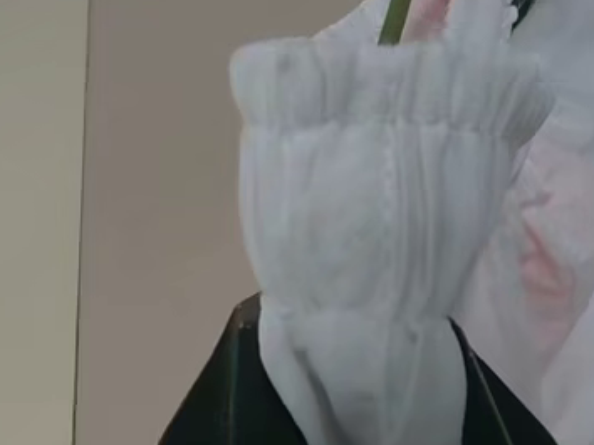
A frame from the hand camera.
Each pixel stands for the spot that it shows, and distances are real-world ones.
Q: Distance between point (551, 62) and point (522, 37) please
A: 18 mm
Q: Tell me the distance from the camera to point (551, 62).
A: 271 mm
Q: In this image, is point (111, 10) over 200 mm away from the camera? Yes or no?
A: Yes
Q: How far is point (265, 61) away from point (111, 10)?
A: 399 mm
Q: Measured from the camera, is point (265, 61) farther than point (118, 351)? Yes or no?
A: No
Q: which one closer to camera, point (323, 341) or point (522, 37)?
A: Point (323, 341)
